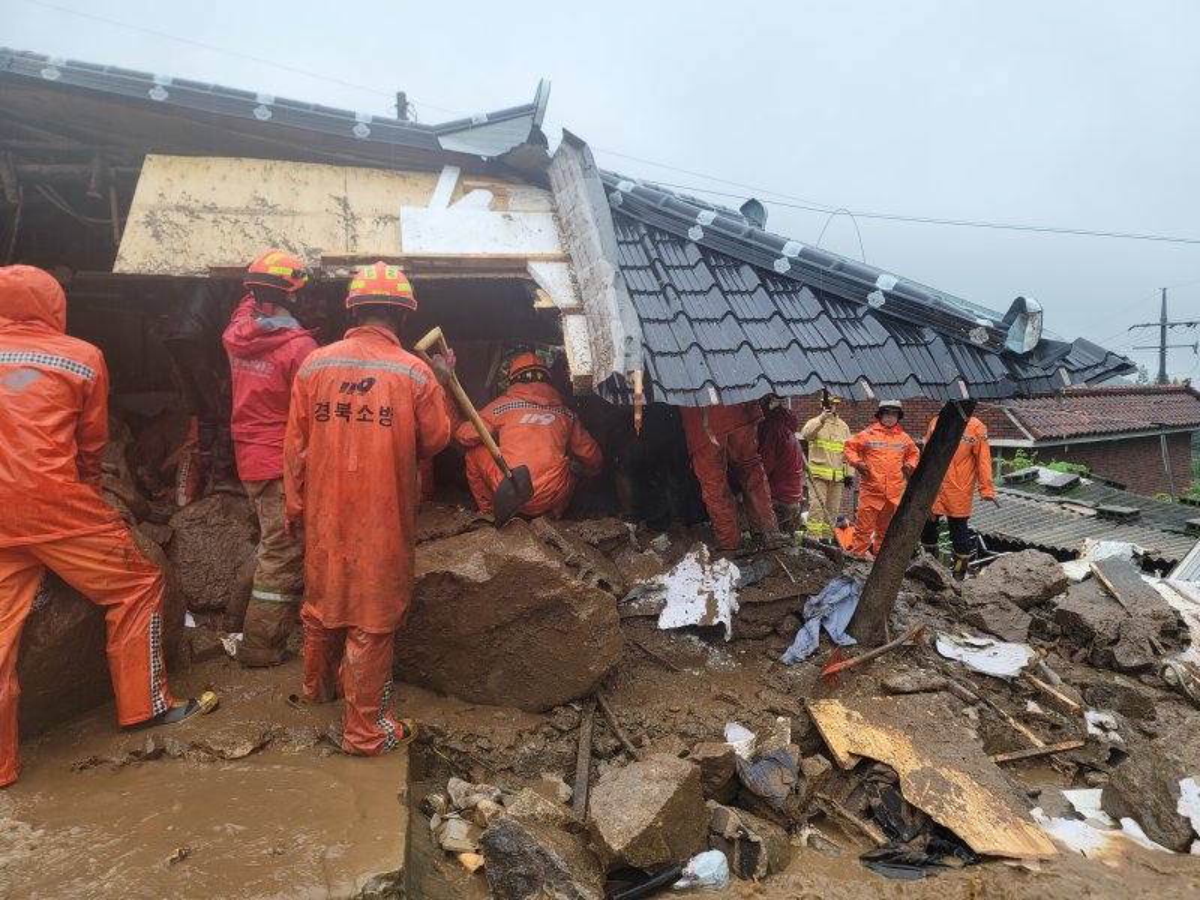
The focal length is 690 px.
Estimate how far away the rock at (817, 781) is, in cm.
382.0
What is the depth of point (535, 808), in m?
3.133
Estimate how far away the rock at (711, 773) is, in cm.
368.8
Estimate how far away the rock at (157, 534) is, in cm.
451.2
